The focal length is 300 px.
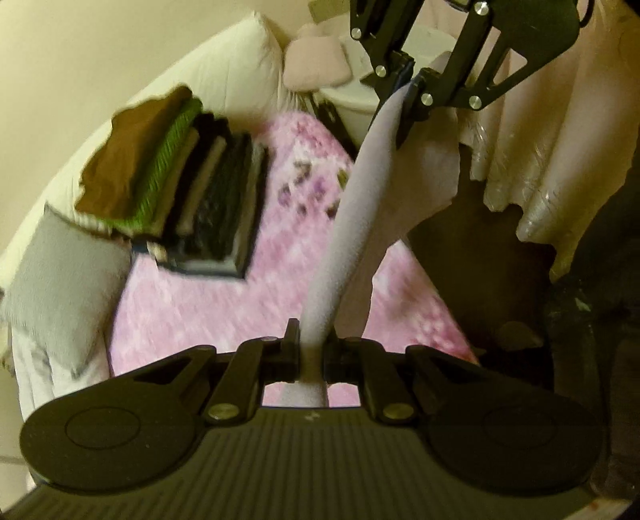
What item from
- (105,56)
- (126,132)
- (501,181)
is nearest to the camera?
(126,132)

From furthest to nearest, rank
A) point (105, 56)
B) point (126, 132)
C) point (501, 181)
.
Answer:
point (501, 181) > point (105, 56) > point (126, 132)

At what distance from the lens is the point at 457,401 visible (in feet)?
0.20

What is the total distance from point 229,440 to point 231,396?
16 mm

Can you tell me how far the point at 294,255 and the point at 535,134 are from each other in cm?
74.2

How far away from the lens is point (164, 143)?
44.6 centimetres

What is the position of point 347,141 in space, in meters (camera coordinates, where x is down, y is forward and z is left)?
(-0.376, 0.876, -0.102)

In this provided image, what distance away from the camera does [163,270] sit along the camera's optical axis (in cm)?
72.3

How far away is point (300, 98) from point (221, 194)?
452 mm

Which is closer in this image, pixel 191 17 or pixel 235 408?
pixel 235 408

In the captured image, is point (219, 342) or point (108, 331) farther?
point (108, 331)

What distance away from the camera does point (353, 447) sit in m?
0.05

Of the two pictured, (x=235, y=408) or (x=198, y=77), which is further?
(x=198, y=77)

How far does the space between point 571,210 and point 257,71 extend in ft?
3.25

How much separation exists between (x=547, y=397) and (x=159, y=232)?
52.8 centimetres

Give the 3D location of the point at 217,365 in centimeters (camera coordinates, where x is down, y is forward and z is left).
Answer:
(3.2, 8.7, 3.0)

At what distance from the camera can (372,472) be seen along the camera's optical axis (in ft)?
0.15

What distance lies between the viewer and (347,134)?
871 mm

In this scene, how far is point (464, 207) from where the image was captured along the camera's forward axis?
1078 mm

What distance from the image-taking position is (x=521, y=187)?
83.2 cm

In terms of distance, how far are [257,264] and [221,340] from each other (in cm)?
17.7

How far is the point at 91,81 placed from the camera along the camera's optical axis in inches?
22.55

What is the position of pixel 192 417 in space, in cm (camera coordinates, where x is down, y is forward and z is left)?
(3.5, 5.7, 2.7)
